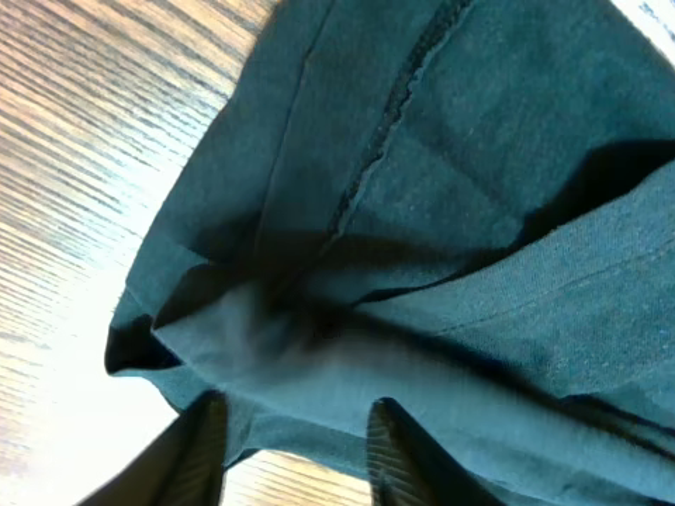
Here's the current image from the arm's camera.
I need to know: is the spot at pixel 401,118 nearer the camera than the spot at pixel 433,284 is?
Yes.
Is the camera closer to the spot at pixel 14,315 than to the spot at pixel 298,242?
No.
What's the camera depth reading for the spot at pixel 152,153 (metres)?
0.123
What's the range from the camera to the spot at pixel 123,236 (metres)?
0.139
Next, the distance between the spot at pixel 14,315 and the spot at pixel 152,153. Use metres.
0.090
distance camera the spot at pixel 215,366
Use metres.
0.142
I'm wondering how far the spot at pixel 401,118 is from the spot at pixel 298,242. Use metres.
0.045
